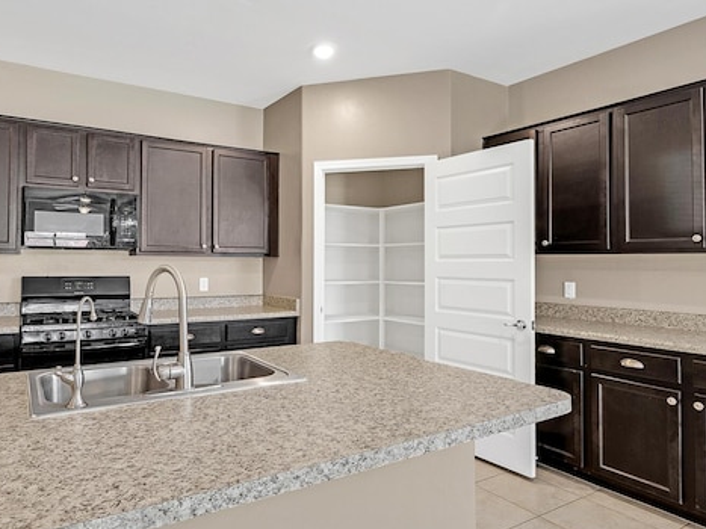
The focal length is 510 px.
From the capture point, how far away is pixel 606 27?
324 cm

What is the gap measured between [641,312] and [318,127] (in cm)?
259

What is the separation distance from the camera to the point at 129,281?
385cm

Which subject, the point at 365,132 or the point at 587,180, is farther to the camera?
the point at 365,132

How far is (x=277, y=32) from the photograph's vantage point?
3.17 m

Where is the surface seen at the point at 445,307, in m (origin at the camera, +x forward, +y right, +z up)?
(3.60, 0.64, -0.31)

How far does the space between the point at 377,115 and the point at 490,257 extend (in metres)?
1.42

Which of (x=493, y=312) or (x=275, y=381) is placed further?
(x=493, y=312)

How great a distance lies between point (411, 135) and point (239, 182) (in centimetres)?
144

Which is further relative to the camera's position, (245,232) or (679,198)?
(245,232)

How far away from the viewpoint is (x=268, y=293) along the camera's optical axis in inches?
175

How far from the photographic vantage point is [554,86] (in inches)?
152

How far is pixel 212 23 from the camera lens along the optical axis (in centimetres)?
305

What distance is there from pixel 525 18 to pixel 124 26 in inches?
94.4

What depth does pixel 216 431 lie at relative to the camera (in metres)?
1.08

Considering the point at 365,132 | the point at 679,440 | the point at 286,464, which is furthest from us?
the point at 365,132

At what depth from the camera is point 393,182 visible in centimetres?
509

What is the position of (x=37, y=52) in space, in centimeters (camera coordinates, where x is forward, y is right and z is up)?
(333, -214, 143)

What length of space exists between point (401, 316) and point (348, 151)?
1724mm

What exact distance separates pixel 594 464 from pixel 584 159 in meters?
1.81

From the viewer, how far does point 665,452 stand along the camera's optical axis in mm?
2669

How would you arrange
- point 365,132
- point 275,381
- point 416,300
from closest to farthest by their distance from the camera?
point 275,381 → point 365,132 → point 416,300

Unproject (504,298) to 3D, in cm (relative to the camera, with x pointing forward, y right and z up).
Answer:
(324, 94, -22)
